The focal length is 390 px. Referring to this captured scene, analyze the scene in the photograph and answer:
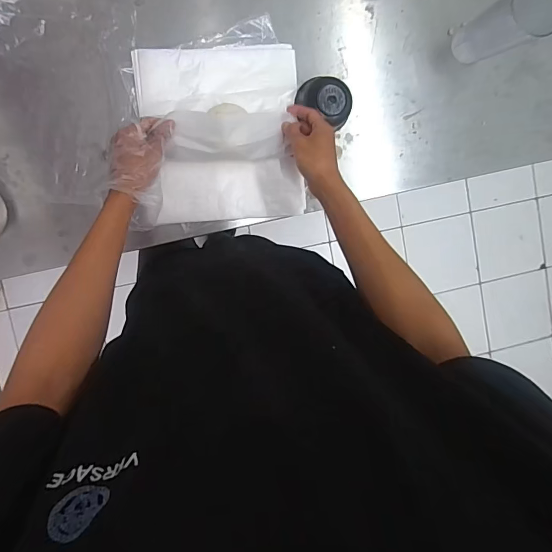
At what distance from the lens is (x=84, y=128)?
0.545 metres

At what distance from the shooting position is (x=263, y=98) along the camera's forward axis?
0.578 metres

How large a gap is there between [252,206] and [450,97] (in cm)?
39.3

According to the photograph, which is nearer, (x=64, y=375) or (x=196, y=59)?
(x=64, y=375)

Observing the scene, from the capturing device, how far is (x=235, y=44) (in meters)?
0.557

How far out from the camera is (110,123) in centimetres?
54.7

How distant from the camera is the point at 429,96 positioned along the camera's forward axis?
2.077ft

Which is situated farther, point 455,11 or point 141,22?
point 455,11

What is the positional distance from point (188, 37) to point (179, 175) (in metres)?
0.227

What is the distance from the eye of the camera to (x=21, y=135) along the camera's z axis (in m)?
0.540

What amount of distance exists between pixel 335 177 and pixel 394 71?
26.7 centimetres

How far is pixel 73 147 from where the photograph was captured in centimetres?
55.3

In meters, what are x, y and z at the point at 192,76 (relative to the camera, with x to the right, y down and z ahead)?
(-0.131, -0.315, 0.551)

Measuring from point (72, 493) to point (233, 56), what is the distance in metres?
0.572

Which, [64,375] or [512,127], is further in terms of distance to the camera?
[512,127]

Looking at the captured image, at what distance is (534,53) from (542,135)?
0.142 metres

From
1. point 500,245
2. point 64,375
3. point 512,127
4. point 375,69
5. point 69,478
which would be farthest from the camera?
point 500,245

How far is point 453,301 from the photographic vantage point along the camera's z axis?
1735mm

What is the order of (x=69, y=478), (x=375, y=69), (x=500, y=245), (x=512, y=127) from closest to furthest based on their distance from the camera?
(x=69, y=478) → (x=375, y=69) → (x=512, y=127) → (x=500, y=245)

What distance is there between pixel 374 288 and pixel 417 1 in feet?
1.669

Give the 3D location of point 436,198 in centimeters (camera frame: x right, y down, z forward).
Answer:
(66.9, -34.2, 161.8)

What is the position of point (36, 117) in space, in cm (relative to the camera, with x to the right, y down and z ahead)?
(-36.7, -24.5, 53.6)

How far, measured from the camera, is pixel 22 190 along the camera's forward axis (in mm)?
560
